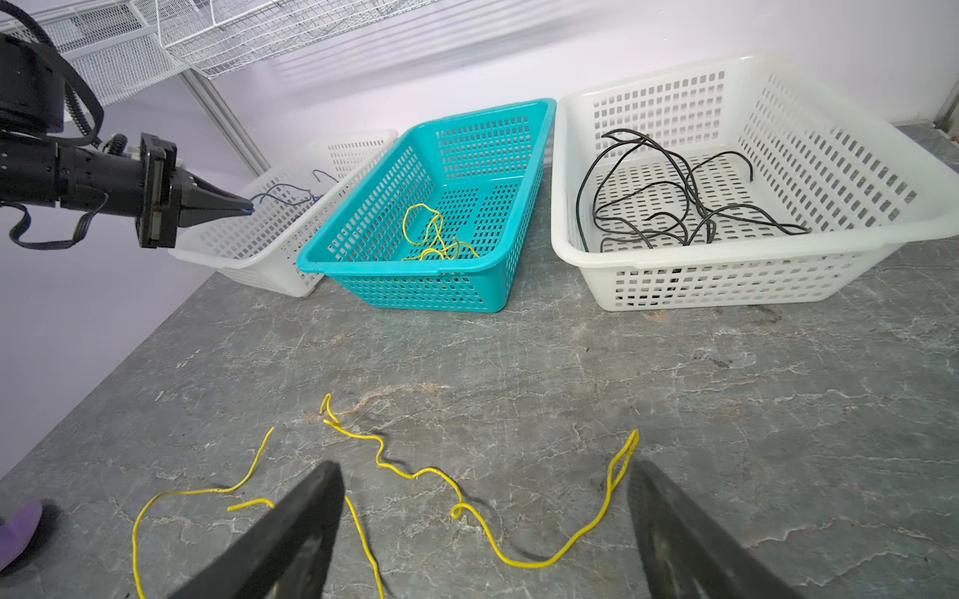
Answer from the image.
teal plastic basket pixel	(395, 270)
